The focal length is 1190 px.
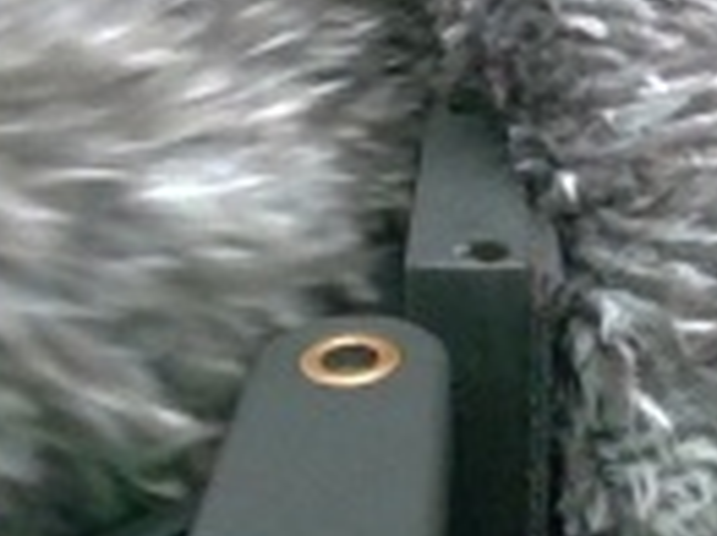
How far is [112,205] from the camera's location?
84 mm

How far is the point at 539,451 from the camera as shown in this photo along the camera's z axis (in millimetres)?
85

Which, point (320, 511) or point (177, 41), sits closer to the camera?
point (320, 511)

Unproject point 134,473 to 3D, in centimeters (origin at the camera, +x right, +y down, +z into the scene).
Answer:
(-1.5, 1.4, 8.4)

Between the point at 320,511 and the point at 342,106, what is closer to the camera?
the point at 320,511

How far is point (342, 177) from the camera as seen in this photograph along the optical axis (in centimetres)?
9.4

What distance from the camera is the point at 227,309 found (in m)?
0.087

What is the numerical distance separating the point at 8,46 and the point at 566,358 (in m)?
0.045

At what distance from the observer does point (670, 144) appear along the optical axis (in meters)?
0.087

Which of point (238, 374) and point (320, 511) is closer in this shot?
point (320, 511)

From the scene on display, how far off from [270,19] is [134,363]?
0.098 feet

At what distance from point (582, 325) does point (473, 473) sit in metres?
0.013

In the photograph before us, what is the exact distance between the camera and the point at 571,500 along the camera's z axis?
86 millimetres

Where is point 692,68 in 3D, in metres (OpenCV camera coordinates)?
(0.025, -0.015, 0.087)

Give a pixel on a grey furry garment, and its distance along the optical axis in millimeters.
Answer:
(593,41), 88 millimeters

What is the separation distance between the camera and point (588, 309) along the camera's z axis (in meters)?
0.086

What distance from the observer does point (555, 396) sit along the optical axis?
0.087 meters

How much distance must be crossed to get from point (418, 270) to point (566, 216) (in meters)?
0.014
